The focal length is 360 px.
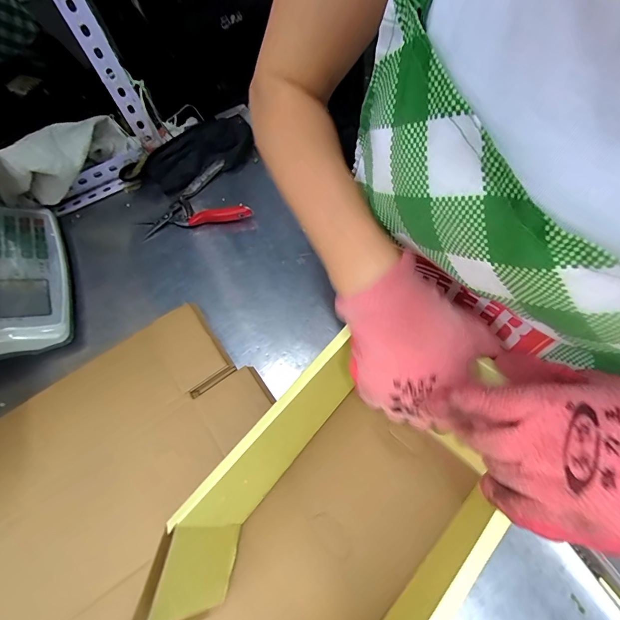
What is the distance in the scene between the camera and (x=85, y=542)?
13.24 inches

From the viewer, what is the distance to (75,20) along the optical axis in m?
0.407

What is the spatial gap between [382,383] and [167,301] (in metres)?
0.343

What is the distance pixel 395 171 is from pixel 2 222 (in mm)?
579

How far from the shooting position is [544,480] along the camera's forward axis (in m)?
0.168

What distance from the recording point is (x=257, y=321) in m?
0.443

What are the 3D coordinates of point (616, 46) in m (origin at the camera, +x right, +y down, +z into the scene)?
(0.094, -0.081, 0.111)

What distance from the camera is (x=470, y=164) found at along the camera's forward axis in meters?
0.149

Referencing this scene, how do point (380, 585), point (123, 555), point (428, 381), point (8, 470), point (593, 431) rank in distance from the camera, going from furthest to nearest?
point (8, 470), point (123, 555), point (380, 585), point (428, 381), point (593, 431)

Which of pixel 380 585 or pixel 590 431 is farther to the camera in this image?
pixel 380 585

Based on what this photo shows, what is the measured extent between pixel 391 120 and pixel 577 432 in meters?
0.170

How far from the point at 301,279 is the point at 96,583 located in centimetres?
36.3

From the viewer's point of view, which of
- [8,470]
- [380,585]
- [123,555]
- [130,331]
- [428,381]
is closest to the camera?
[428,381]

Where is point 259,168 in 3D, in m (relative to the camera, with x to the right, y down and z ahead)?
(-0.077, -0.216, 0.552)

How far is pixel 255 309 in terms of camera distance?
1.485ft

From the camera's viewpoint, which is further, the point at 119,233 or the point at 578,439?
the point at 119,233

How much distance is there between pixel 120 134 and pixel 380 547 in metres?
0.682

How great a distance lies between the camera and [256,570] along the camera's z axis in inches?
11.98

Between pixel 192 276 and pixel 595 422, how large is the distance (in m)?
0.448

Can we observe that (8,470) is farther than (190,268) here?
No

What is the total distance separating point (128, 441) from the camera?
374mm

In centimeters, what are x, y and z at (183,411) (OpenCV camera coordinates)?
(-13.4, 10.8, 38.4)

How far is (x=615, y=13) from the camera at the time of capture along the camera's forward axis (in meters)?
0.108
